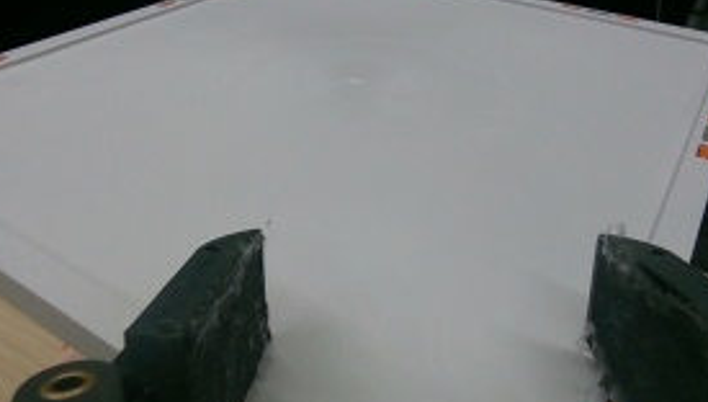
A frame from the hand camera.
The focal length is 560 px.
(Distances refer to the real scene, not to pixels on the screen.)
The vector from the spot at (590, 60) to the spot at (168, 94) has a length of 6.4 inches.
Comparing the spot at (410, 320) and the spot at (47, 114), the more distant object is the spot at (47, 114).
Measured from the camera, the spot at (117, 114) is 7.4 inches away.
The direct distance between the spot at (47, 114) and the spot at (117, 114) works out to 0.9 inches.
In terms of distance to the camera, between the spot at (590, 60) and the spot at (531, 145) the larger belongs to the spot at (590, 60).
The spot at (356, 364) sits 3.6 inches from the camera.
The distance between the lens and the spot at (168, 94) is 7.9 inches.
